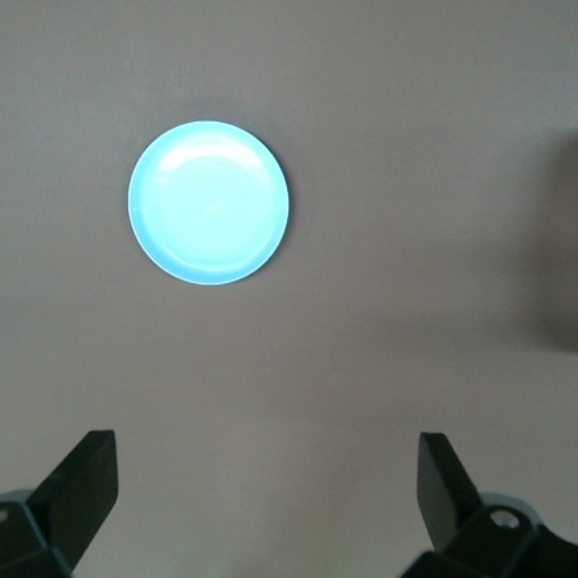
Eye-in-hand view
For a 0.42 m opening, is the light blue plate at (208, 195) narrow enough? Format: JSON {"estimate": true}
How far is the light blue plate at (208, 195) from me, looking through this camera in meters? Round it. Format: JSON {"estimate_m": 0.59}
